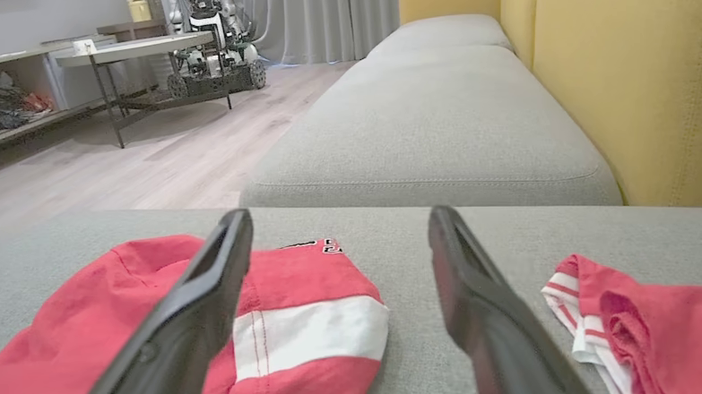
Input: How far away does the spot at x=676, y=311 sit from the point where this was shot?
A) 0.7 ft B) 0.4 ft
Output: A)
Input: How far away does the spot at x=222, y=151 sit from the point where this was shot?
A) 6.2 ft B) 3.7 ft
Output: A)
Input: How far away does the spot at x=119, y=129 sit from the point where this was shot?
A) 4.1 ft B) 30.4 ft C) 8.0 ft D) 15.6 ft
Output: C)
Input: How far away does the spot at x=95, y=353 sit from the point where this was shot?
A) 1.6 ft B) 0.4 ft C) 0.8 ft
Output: C)
